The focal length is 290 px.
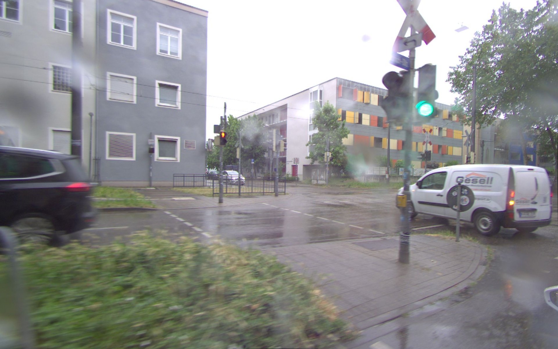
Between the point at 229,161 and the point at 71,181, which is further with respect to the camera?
the point at 229,161

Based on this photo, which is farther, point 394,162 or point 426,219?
point 394,162

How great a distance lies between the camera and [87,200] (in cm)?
494

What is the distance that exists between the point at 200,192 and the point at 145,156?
798cm

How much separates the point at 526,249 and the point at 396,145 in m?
36.5

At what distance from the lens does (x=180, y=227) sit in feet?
71.4

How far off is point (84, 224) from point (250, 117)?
134 feet

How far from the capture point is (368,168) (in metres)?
31.8

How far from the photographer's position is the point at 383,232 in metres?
7.00

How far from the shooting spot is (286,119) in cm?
4494

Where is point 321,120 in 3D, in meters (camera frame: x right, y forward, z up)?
(4.54, 31.94, 6.04)

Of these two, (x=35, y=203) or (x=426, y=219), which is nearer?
(x=35, y=203)

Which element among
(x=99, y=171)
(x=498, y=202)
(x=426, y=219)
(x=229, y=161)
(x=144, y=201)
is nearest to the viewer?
(x=99, y=171)

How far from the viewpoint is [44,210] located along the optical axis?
4.58m

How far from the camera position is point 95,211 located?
5099mm

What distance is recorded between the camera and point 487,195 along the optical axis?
7.32 metres

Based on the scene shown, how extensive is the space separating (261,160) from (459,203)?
1646 inches

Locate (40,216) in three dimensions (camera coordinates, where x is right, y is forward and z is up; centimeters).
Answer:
(-381, 453, -60)

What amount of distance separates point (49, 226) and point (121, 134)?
17.1m

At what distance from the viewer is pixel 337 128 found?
3072cm

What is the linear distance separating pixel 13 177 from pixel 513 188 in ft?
32.9

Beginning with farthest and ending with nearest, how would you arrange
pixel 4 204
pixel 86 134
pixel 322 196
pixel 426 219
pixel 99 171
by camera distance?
pixel 86 134, pixel 322 196, pixel 426 219, pixel 99 171, pixel 4 204

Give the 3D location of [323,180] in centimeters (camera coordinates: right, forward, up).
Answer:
(436, 2975, -35)
